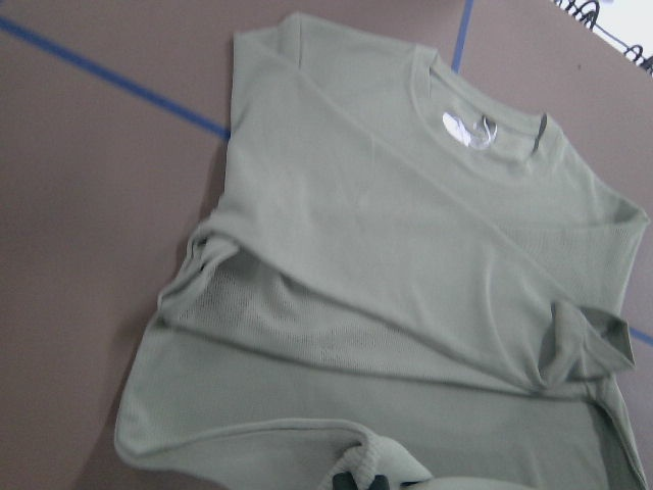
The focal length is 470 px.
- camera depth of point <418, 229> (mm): 461
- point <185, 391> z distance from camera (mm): 341
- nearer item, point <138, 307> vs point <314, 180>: point <138, 307>
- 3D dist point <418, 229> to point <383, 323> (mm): 102
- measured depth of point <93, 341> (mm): 329
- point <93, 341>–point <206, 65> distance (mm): 246
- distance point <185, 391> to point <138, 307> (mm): 70
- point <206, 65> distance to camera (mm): 414
